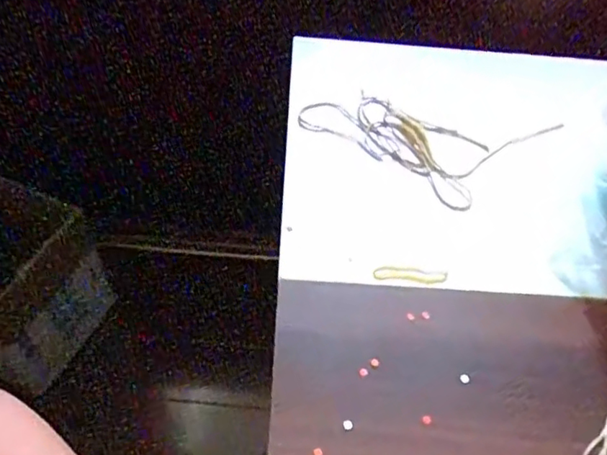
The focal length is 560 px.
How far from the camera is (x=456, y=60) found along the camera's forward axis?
632 millimetres

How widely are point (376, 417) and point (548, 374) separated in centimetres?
12.4

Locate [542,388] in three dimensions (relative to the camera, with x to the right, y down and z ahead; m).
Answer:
(0.157, 0.105, 0.367)

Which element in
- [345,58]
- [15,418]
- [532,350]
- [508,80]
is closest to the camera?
[15,418]

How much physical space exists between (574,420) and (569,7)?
762mm

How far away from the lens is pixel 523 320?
39.9cm

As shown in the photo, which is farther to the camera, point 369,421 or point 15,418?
point 369,421

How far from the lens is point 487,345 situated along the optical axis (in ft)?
1.260

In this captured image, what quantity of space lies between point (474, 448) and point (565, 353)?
9.9 cm

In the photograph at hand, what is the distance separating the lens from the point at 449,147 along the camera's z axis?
49.7 cm

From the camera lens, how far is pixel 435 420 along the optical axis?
1.148ft

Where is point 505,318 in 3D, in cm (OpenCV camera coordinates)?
(14.3, 6.5, 39.9)

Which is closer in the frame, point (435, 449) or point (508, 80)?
point (435, 449)

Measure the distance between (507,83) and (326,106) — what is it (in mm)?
257

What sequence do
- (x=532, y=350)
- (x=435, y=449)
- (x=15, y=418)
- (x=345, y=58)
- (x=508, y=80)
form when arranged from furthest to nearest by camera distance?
(x=508, y=80) → (x=345, y=58) → (x=532, y=350) → (x=435, y=449) → (x=15, y=418)

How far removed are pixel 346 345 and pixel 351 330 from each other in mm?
11

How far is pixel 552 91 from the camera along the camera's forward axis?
630 mm

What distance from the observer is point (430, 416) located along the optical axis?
351mm

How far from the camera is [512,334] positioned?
391mm

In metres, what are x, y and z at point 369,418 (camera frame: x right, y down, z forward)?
(0.040, 0.118, 0.346)

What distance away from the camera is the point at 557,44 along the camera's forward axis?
3.104 ft

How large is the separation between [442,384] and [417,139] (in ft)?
0.700

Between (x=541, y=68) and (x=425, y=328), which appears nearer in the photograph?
(x=425, y=328)
